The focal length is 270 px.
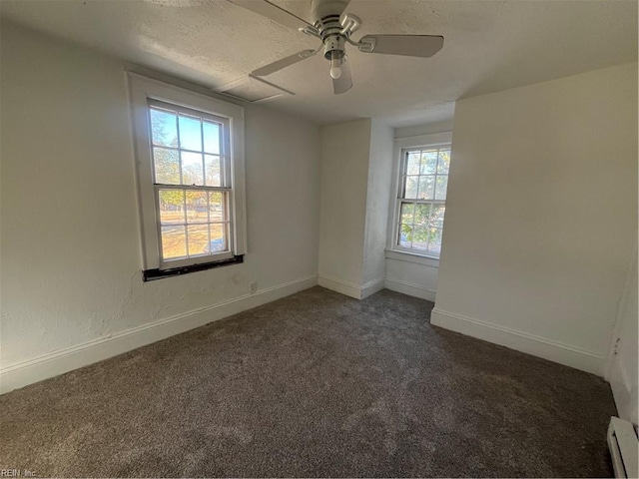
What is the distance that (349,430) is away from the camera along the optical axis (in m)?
1.53

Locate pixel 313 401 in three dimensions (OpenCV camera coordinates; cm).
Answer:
(-4, 105, 173)

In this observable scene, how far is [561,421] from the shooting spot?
161 centimetres

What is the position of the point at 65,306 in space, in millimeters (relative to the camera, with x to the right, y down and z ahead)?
(-1821, 483, 1908)

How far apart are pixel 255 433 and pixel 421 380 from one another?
47.5 inches

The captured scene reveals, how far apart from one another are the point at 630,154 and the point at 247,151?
3.09m

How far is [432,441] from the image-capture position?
1.47 m

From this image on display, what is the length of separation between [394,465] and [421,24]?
90.4 inches

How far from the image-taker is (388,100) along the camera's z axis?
8.41 ft

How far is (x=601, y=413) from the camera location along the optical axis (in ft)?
5.51

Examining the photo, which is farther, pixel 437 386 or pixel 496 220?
pixel 496 220

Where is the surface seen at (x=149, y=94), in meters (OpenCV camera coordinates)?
(-1.33, -1.14, 2.08)

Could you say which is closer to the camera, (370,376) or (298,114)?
(370,376)

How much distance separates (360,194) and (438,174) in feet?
3.32

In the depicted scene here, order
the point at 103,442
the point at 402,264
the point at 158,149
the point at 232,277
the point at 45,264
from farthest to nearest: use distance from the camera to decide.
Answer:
the point at 402,264 → the point at 232,277 → the point at 158,149 → the point at 45,264 → the point at 103,442

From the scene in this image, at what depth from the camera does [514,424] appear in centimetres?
159

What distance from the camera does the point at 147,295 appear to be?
2.29 m

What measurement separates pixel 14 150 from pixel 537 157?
3.65 m

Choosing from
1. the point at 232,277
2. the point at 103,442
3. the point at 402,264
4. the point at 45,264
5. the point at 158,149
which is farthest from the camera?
the point at 402,264

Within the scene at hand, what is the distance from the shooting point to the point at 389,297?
3529 millimetres

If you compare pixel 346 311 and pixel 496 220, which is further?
pixel 346 311

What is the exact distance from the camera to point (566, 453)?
4.64 feet

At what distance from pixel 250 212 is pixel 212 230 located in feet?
1.52
